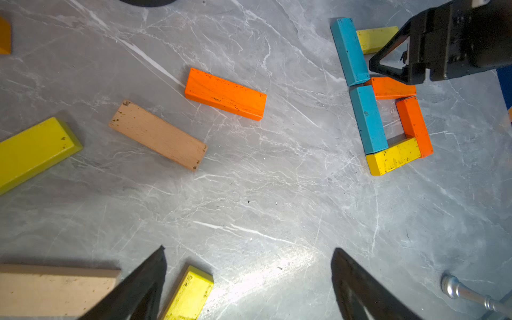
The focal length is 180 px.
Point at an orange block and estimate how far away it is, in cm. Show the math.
Position in the image: (226, 94)
Edge pixels: (186, 82), (264, 108)
Apparent size = sqrt((264 - 186)^2 + (108 - 82)^2) = 82 px
Real size ≈ 8.8 cm
Depth = focal length * real size / apparent size = 180 * 8.8 / 82 = 19.3 cm
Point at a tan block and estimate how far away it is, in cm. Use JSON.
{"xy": [55, 288], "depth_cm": 14.7}
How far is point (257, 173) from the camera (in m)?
0.212
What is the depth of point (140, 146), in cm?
18.3
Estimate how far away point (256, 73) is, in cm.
22.5
